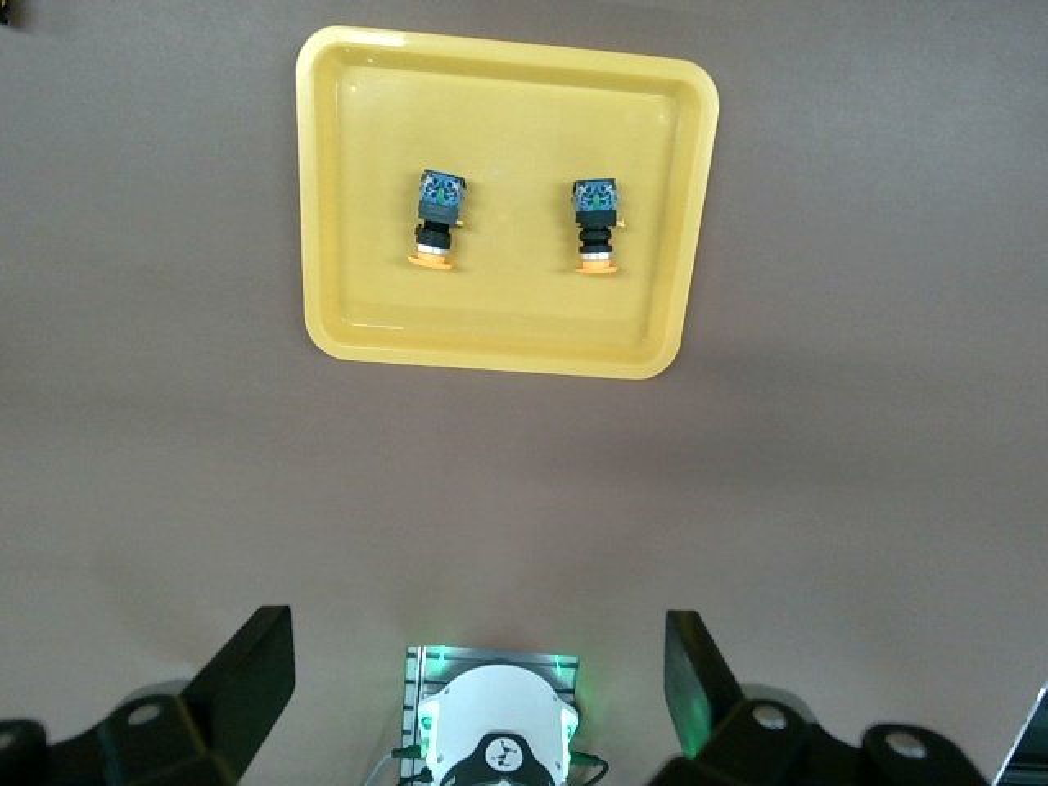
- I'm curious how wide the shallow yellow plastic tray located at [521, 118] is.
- My estimate is 0.330 m.
